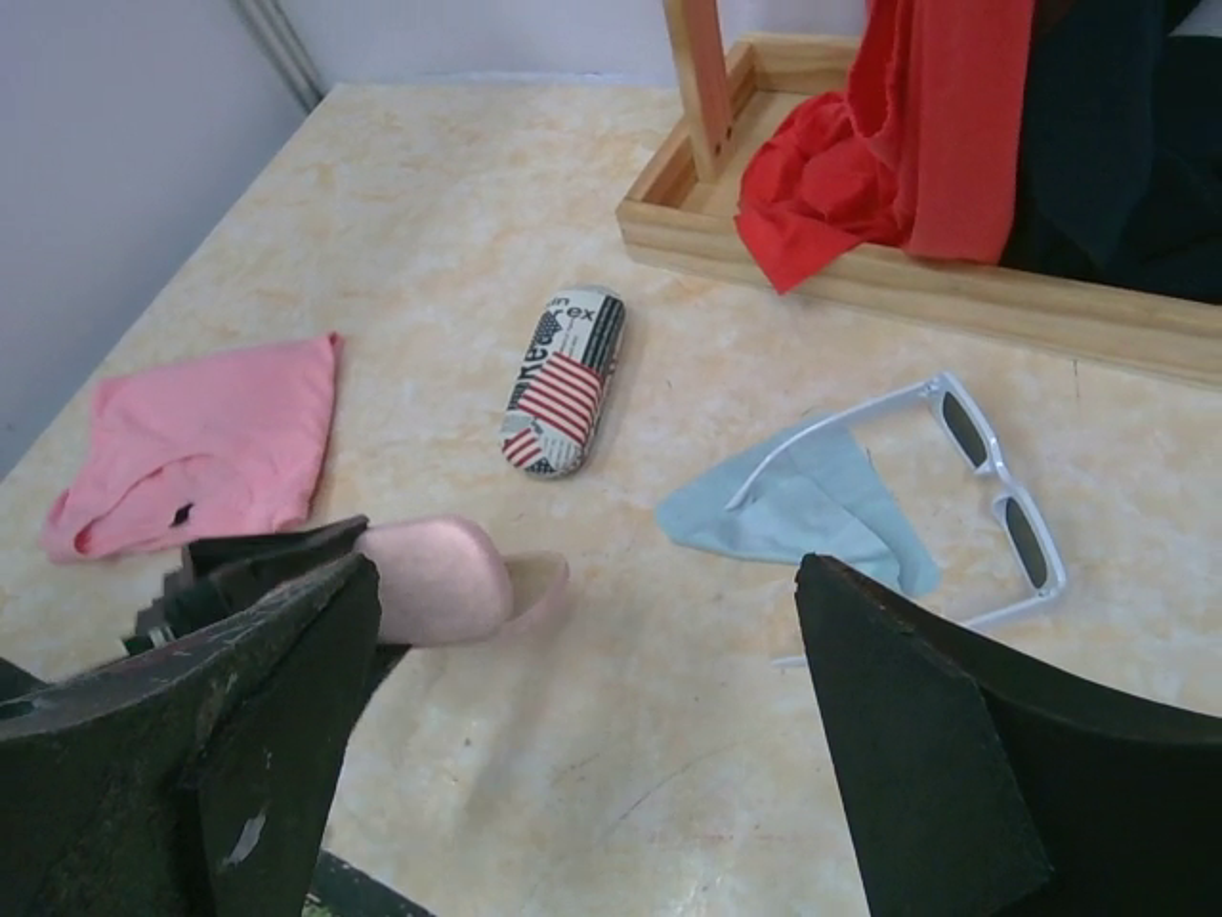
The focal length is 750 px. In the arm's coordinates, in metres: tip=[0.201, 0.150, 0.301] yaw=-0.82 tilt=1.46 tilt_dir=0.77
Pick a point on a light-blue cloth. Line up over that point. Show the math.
Light-blue cloth: pixel (821, 501)
Where the gripper would land: (738, 808)
Gap right in the image ≈ 0.069 m
Gap up in the image ≈ 0.169 m
Image right, in the arm's axes = (cos(yaw), sin(yaw)) = (cos(-0.82), sin(-0.82)) = (0.682, -0.731)
Image up, in the arm's axes = (-sin(yaw), cos(yaw)) = (0.731, 0.682)
Move = gap right × image right + gap up × image up = 0.069 × (0.682, -0.731) + 0.169 × (0.731, 0.682) = (0.171, 0.065) m
Target = tip + move = (0.201, 0.150) + (0.171, 0.065) = (0.372, 0.215) m
Distance to move = √(0.171² + 0.065²) = 0.183 m
Lined up to begin with (within 0.02 m)? 0.183 ≥ 0.02, so no
